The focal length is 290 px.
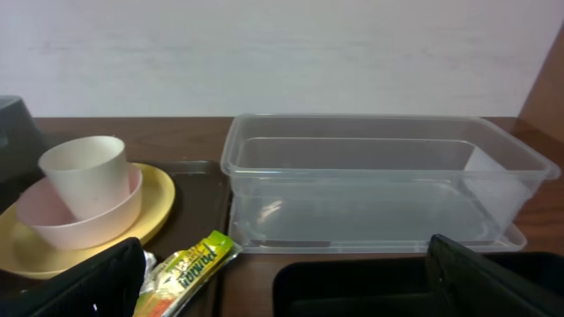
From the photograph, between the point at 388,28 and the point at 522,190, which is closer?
the point at 522,190

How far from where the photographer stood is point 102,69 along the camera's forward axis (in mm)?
559

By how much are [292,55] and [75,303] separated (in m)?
0.54

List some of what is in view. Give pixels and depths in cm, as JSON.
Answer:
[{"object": "white cup", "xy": [84, 176], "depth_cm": 27.2}]

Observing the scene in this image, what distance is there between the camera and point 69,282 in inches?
2.57

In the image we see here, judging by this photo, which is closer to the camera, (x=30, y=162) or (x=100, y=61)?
(x=30, y=162)

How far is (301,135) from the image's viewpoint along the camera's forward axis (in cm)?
36.2

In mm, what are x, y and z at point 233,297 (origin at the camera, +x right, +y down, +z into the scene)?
(-41, 125, 253)

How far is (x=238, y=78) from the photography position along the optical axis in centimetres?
57.5

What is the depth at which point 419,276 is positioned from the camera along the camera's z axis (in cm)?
24.9

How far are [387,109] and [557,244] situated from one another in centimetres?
36.7

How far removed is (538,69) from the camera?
578 mm

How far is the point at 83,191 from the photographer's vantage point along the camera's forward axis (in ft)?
0.91

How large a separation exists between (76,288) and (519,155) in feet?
1.23

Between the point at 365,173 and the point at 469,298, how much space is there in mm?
188

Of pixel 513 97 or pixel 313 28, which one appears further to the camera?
pixel 513 97

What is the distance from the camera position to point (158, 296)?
23.2 cm

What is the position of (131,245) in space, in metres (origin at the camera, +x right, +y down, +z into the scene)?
(-0.046, 0.028, 0.089)
